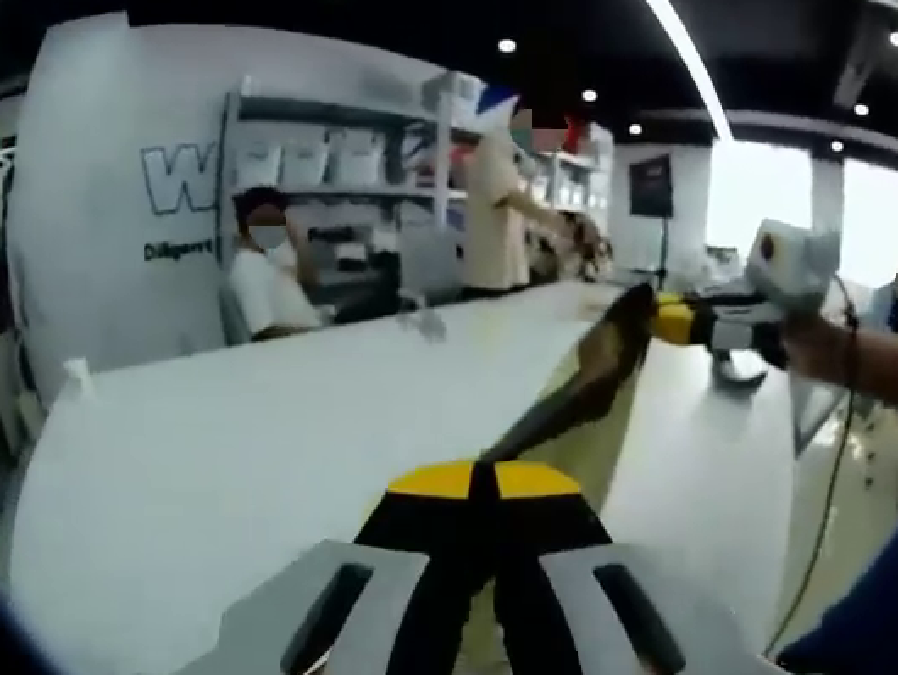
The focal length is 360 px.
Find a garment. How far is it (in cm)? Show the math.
Location: (497, 265)
Opposite edges: (495, 133), (495, 289)
Size in pixels = 289 - 133 = 156 px
Physical size ≈ 70.0 cm
Depth = focal length * physical size / size in pixels = 360 * 70.0 / 156 = 161.5 cm
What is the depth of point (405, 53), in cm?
273.7
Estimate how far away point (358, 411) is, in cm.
62.6
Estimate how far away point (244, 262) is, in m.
1.27
